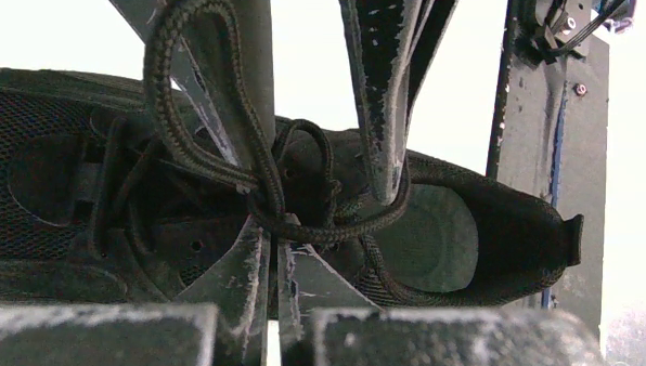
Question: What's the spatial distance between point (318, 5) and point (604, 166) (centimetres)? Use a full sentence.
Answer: The vector from point (318, 5) to point (604, 166) has a length of 28.2 cm.

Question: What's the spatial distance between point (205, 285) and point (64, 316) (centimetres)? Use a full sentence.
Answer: The vector from point (205, 285) to point (64, 316) has a length of 5.4 cm.

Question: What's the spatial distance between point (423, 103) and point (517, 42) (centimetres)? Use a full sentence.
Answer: The vector from point (423, 103) to point (517, 42) has a length of 12.0 cm.

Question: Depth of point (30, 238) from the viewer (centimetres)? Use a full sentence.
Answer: From where the picture was taken, point (30, 238) is about 14.0 cm away.

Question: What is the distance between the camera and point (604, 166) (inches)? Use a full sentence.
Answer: From the viewpoint of this photo, point (604, 166) is 16.1 in away.

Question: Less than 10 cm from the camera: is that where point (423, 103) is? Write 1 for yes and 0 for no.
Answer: 0

